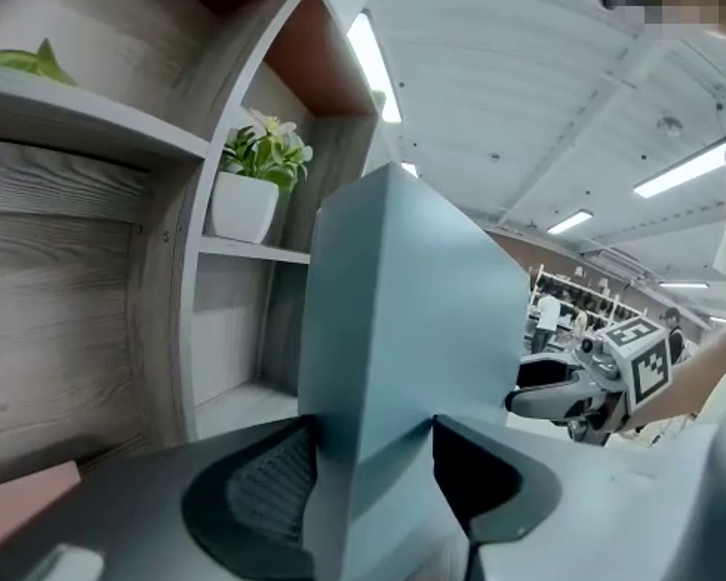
<question>Could you work out the distance between the potted plant at <249, 181> and the blue flat box at <399, 337>?
A) 22.7 cm
B) 35.4 cm
C) 54.9 cm</question>
<answer>A)</answer>
<question>How far from the camera would you say the surface at <385, 311> is?
A) 7.1 cm
B) 4.5 cm</question>
<answer>A)</answer>
<question>From where the camera stands, is the potted plant at <249, 181> or the blue flat box at <399, 337> closer?
A) the blue flat box
B) the potted plant</question>
<answer>A)</answer>
<question>How much more depth does the surface at <393, 126> have than the surface at <405, 326>?
A) 33.2 cm
B) 249.5 cm
C) 127.4 cm
D) 65.0 cm</question>
<answer>B)</answer>
<question>Tell me the distance from the viewpoint to the surface at <289, 432>.
A) 10.1 cm
B) 6.6 cm
C) 2.8 cm
D) 4.3 cm</question>
<answer>B)</answer>
<question>Identify whichever of the surface at <430, 153> and the surface at <351, 159> lies farther from the camera.
A) the surface at <430, 153>
B) the surface at <351, 159></question>
<answer>A)</answer>
